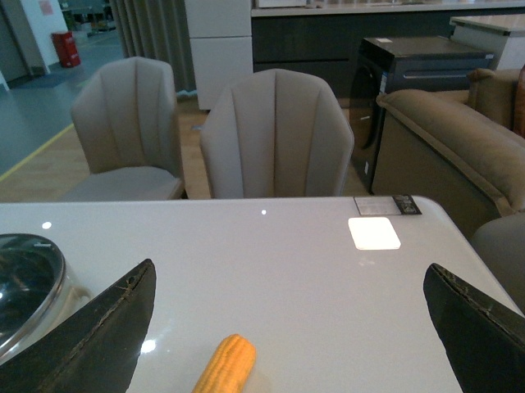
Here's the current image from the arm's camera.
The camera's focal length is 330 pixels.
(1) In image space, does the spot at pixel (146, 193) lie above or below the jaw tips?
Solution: above
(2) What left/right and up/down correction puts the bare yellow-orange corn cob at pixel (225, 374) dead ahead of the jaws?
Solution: 50 mm left, 281 mm down
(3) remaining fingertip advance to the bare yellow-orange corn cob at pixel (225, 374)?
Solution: around 140 mm
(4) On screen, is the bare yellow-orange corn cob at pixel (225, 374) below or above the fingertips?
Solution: below
